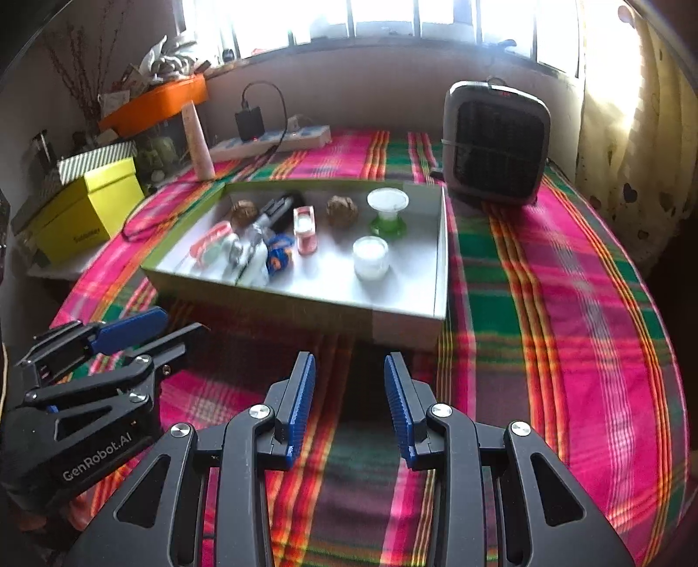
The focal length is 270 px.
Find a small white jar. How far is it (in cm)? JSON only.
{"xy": [371, 257], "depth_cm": 19.0}
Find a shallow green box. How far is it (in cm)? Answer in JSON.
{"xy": [405, 325], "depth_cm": 13.7}
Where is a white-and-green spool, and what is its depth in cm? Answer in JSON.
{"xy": [388, 211], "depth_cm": 20.3}
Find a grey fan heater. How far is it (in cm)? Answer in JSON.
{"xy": [495, 141], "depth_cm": 20.6}
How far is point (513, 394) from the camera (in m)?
0.128
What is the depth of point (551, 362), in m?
0.135
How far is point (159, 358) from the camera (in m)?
0.100
